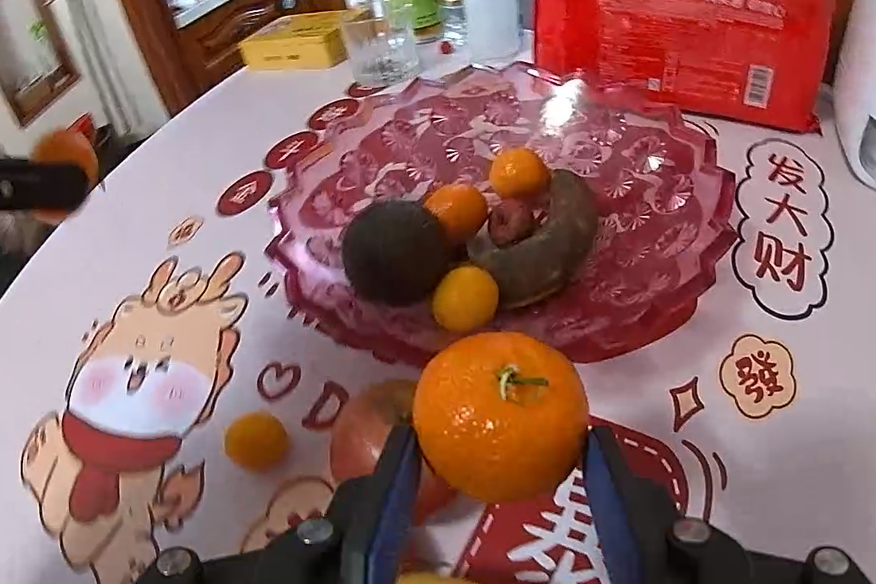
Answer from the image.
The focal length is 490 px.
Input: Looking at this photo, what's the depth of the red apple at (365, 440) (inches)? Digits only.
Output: 7.6
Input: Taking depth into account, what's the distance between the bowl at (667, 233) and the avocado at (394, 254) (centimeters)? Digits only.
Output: 15.6
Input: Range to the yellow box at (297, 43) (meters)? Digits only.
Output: 0.537
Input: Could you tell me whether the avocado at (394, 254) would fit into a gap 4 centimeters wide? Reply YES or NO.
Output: NO
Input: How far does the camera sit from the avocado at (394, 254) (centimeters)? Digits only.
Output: 23.4
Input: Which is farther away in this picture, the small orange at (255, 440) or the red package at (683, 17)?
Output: red package
